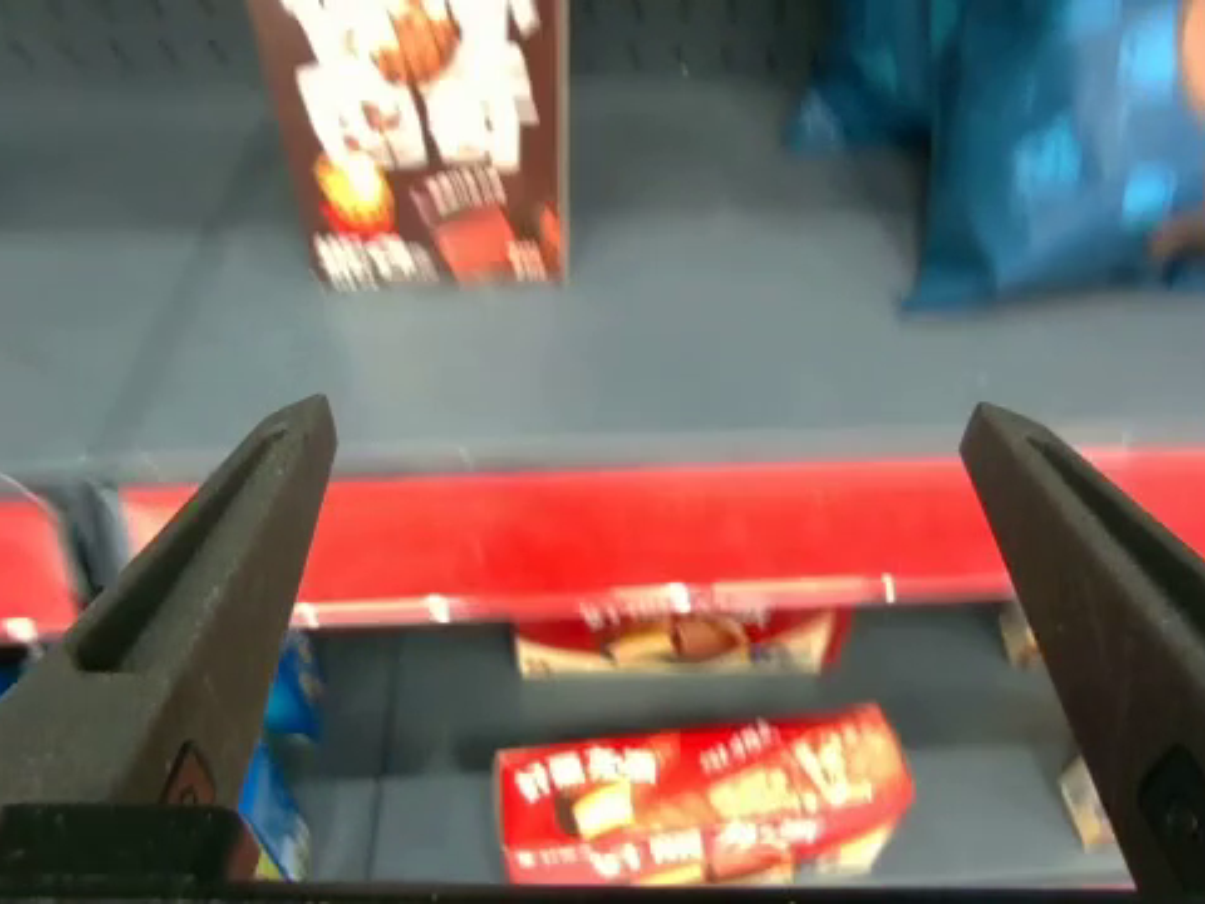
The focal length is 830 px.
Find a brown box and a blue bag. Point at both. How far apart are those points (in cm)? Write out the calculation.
Brown box: at (417, 84), depth: about 26.8 cm
Blue bag: at (1171, 141), depth: about 25.6 cm
Difference in the image plane: about 23.8 cm
Depth difference = 26.8 - 25.6 = 1.2 cm
Distance = sqrt(difference in the image plane^2 + depth difference^2) = sqrt(23.8^2 + 1.2^2) = 23.8 cm
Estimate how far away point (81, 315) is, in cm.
29.1
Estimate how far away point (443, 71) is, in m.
0.266
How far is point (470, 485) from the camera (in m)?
0.234
